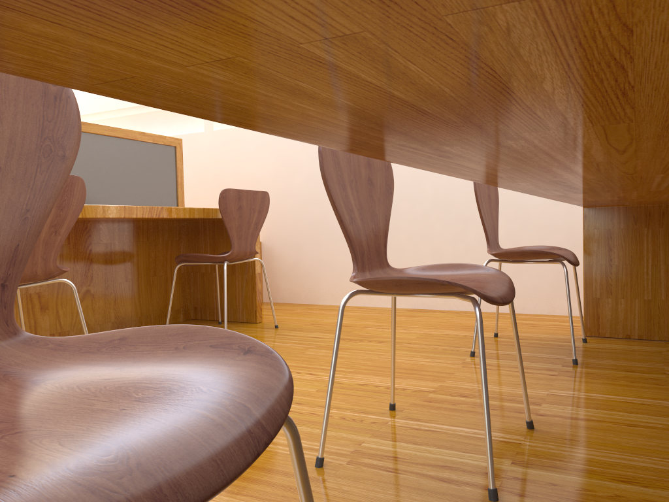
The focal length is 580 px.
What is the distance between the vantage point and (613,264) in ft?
8.00

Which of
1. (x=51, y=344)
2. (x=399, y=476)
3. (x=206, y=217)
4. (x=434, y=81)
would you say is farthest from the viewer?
(x=206, y=217)

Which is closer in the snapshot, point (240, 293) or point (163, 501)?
point (163, 501)

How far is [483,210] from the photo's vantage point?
224cm

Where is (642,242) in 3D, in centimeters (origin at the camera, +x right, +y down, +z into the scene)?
(127, -3, 238)

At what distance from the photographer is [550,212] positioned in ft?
10.1

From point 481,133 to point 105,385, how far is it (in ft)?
1.24

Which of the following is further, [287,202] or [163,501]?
[287,202]

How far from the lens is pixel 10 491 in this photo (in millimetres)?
298

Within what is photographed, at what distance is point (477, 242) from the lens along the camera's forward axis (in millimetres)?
3279

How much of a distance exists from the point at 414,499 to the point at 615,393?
0.90m

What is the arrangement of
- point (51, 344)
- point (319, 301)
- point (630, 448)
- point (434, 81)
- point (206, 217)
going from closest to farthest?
point (434, 81) < point (51, 344) < point (630, 448) < point (206, 217) < point (319, 301)

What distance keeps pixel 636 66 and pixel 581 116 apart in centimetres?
11

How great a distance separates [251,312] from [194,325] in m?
2.52

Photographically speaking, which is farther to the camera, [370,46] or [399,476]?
[399,476]

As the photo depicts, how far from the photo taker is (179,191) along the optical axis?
3252 millimetres

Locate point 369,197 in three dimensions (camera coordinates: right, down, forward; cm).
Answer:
(8, -13, 141)

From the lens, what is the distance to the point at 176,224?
3.18m

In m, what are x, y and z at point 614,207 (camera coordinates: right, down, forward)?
(1.17, -0.18, 2.42)

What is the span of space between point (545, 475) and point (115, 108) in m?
4.31

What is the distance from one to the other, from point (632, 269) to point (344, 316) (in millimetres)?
1484

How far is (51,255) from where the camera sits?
179cm

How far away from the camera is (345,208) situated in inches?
50.0
